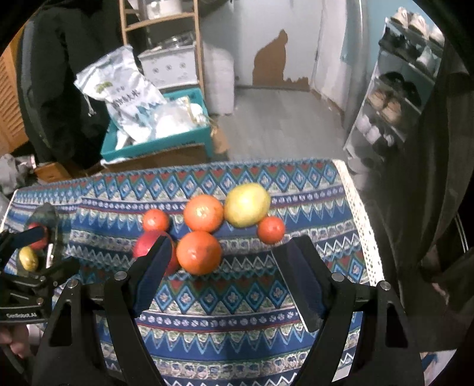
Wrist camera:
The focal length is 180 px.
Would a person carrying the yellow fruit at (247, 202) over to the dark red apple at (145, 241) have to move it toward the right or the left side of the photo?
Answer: Left.
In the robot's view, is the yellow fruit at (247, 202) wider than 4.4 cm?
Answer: Yes.
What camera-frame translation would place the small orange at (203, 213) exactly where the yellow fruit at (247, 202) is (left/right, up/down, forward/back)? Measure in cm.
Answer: 6.8 cm right, 1.6 cm up, 0.1 cm forward.
